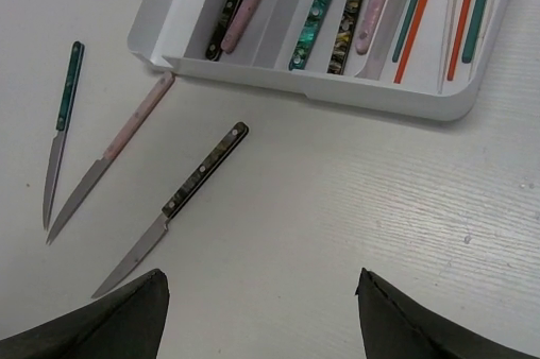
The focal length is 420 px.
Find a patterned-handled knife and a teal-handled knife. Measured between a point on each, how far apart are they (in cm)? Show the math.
Patterned-handled knife: pixel (223, 149), depth ≈ 38.8 cm
Teal-handled knife: pixel (78, 48), depth ≈ 50.5 cm
Offset in the image plane ≈ 24.6 cm
Depth offset = 50.5 − 38.8 = 11.7 cm
Distance = √(offset in the image plane² + depth offset²) = √(24.6² + 11.7²) = 27.2 cm
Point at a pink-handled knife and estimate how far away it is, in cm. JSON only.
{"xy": [248, 5], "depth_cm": 40.4}
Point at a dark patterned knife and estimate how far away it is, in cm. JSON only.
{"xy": [217, 39], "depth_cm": 41.3}
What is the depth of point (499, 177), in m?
0.297
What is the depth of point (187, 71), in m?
0.418
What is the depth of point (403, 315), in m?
0.100
